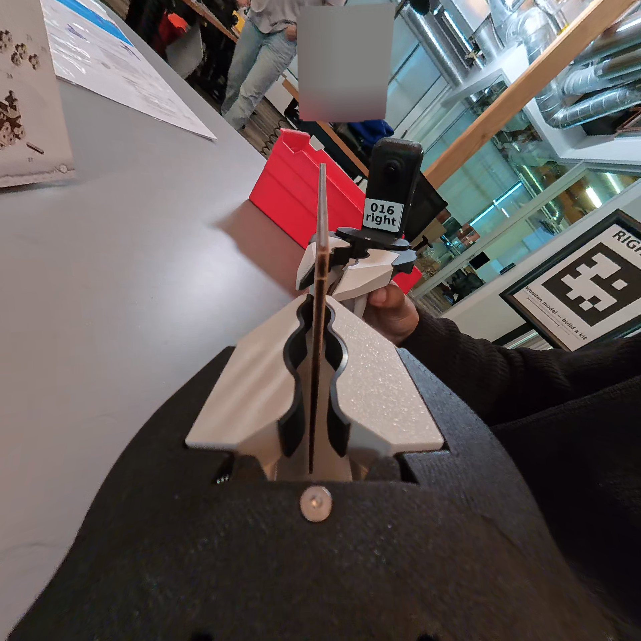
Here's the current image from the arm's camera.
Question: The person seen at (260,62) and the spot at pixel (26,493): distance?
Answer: Approximately 2854 mm.

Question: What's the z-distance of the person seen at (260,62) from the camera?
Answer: Approximately 2062 mm.

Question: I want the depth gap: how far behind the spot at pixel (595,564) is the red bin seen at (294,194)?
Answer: Approximately 181 mm.

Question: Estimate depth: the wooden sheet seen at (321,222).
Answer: Approximately 99 mm.

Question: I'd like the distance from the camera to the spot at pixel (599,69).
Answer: Approximately 2139 mm.

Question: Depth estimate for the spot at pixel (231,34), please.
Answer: Approximately 2513 mm.

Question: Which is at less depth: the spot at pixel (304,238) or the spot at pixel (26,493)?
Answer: The spot at pixel (26,493).

